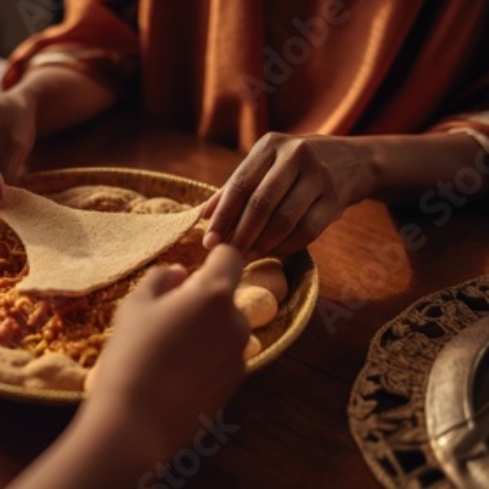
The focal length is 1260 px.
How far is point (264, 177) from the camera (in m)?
0.916
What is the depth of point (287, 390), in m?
0.878
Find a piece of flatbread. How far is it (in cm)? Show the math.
Position in the image: (86, 241)
Edge pixels: (21, 241), (198, 219)
Size in the image = sqrt((198 - 21)**2 + (241 - 219)**2) = 178 px
True size ~ 13.2 cm
Distance = focal length * true size / size in the image = 1260 * 13.2 / 178 = 93.4 cm
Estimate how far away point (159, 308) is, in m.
0.774
